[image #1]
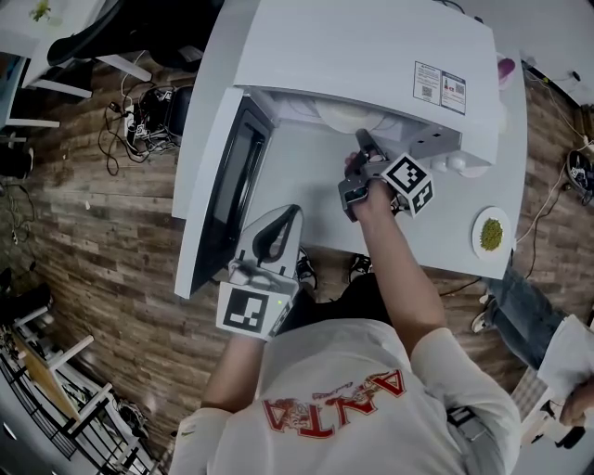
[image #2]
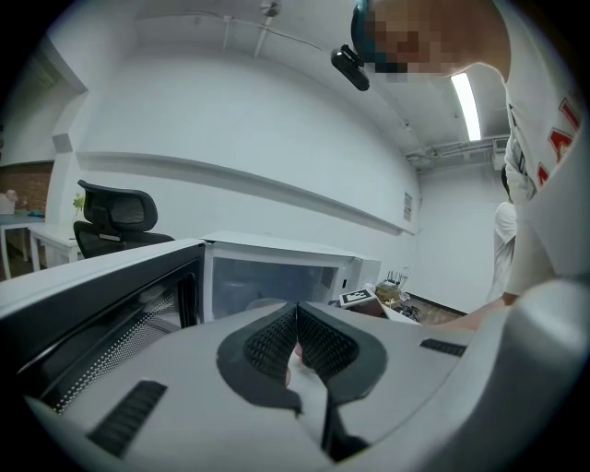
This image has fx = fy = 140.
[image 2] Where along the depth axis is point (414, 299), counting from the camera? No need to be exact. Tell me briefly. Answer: Close to 2.4 m.
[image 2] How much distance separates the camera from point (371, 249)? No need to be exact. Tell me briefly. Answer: Roughly 2.1 m from the viewpoint.
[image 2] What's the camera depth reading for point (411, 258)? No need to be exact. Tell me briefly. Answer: Roughly 2.7 m from the viewpoint.
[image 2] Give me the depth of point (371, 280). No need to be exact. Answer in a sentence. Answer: The camera is 0.3 m from point (371, 280).
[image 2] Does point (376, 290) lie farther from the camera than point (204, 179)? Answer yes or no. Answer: Yes.
